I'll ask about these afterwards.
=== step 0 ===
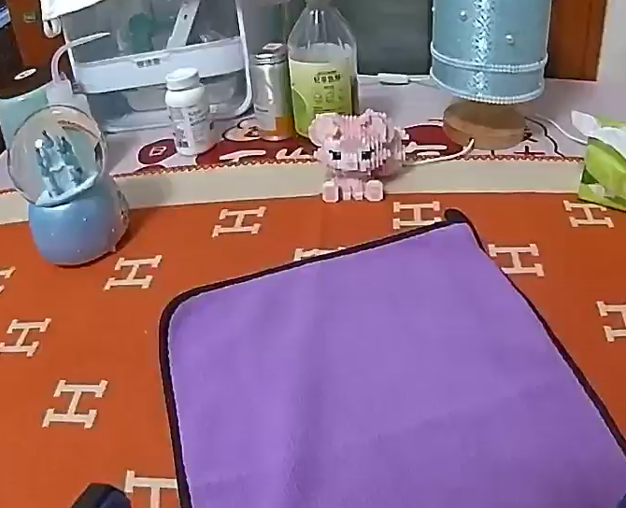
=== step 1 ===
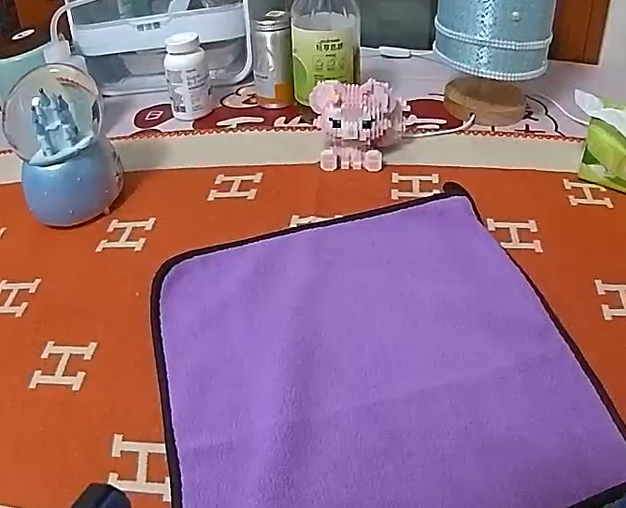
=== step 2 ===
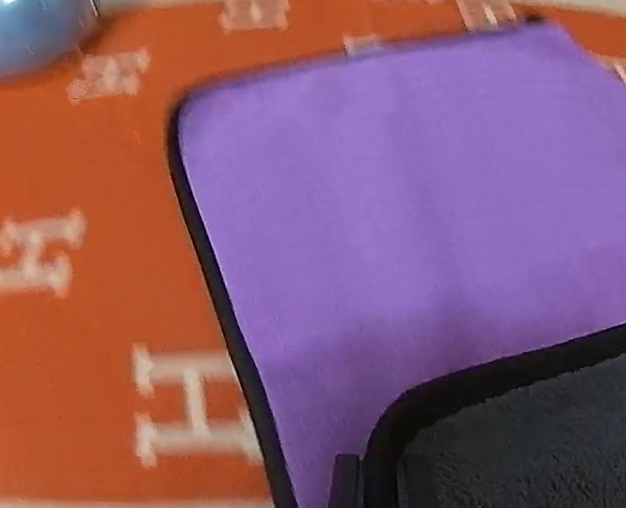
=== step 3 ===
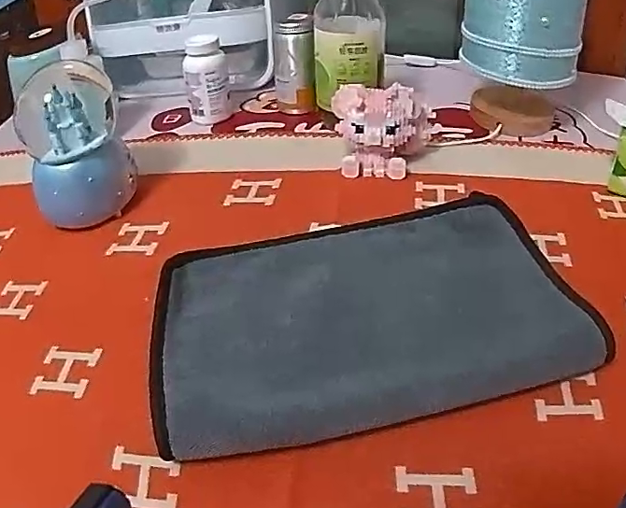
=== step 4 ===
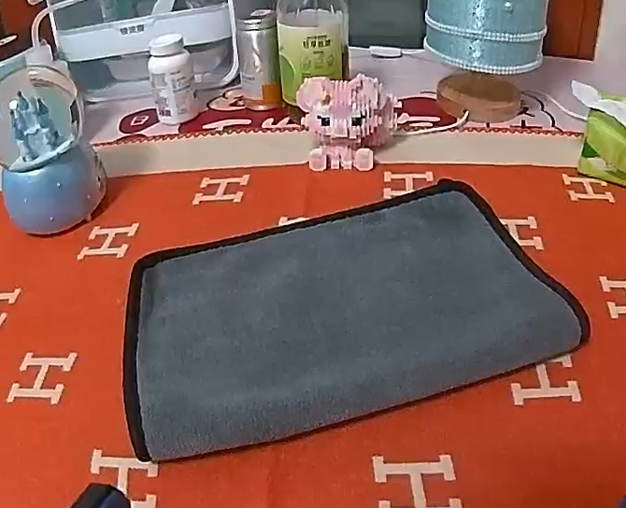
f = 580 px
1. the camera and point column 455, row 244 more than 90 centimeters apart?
no
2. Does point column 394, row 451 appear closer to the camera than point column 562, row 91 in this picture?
yes
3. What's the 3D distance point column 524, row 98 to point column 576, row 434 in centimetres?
47.8 centimeters
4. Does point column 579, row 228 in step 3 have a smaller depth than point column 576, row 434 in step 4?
no
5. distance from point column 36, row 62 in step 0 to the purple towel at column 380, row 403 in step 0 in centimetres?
85.8 centimeters
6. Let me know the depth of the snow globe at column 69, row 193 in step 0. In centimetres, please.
50.7 centimeters
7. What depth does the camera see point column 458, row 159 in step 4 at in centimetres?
55.3 centimeters
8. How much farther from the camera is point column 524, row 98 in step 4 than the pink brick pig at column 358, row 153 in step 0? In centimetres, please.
11.3 centimeters
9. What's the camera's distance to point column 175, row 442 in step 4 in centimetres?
30.6 centimeters
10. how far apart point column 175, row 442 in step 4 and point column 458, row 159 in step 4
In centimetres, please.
38.7 centimeters
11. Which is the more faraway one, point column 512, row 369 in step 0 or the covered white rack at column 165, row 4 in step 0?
the covered white rack at column 165, row 4 in step 0
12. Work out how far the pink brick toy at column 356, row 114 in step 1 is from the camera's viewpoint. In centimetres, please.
53.5 centimeters
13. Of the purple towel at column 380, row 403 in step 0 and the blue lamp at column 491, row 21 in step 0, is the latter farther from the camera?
yes
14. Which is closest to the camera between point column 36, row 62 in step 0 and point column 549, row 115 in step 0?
point column 549, row 115 in step 0
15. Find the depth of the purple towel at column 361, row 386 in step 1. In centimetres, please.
36.7 centimeters
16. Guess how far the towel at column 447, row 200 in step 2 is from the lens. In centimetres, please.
26.0 centimeters
